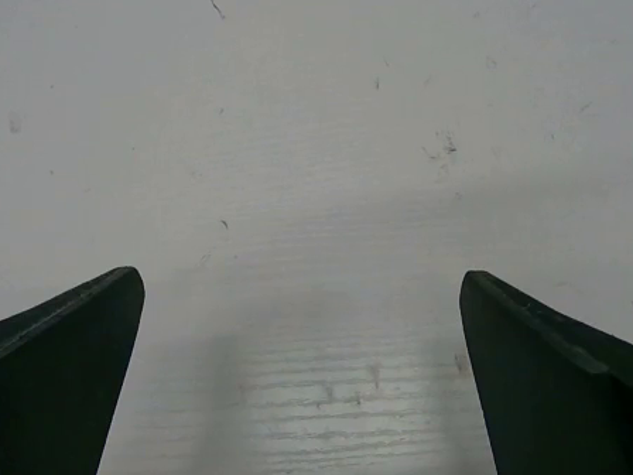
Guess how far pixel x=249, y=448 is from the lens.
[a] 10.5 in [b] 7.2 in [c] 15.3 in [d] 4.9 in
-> [b] 7.2 in
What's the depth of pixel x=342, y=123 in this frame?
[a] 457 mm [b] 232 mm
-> [b] 232 mm
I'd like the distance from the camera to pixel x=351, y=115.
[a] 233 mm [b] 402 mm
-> [a] 233 mm
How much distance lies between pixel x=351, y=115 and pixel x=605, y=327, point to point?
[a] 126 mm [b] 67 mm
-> [a] 126 mm
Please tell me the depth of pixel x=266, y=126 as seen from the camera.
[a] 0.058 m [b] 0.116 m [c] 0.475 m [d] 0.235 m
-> [d] 0.235 m
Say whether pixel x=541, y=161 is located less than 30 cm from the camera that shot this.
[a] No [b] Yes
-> [b] Yes
